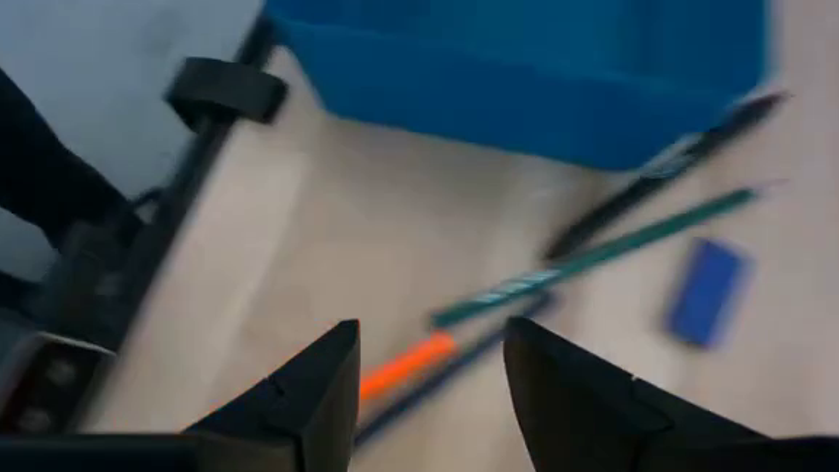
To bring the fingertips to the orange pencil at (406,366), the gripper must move 0.1 inches to the left, 2.2 inches down and 2.8 inches forward.
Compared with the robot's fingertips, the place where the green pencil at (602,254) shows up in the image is higher.
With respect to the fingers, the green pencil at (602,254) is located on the right.
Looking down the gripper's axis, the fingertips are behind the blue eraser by 3.3 inches.
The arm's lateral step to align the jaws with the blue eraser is 4.9 inches to the right.
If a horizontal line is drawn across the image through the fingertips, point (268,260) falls above it.
